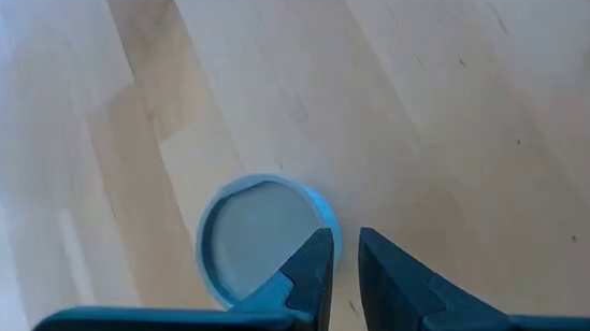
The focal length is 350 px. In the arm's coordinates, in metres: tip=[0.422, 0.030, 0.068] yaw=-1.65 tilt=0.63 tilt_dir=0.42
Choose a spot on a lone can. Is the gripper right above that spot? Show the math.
Lone can: at (260, 241)
Spot straight below the gripper: (377, 245)
Gap right in the image ≈ -0.048 m
Gap up in the image ≈ 0.001 m
Image right, in the arm's axes = (cos(yaw), sin(yaw)) = (cos(-1.65), sin(-1.65)) = (-0.079, -0.997)
Image up, in the arm's axes = (-sin(yaw), cos(yaw)) = (0.997, -0.079)
Move = gap right × image right + gap up × image up = -0.048 × (-0.079, -0.997) + 0.001 × (0.997, -0.079) = (0.005, 0.048) m
New position = tip + move = (0.422, 0.030) + (0.005, 0.048) = (0.427, 0.078) m
Distance to move = √(0.005² + 0.048²) = 0.048 m
Lined up (within 0.02 m)? 0.048 ≥ 0.02, so no
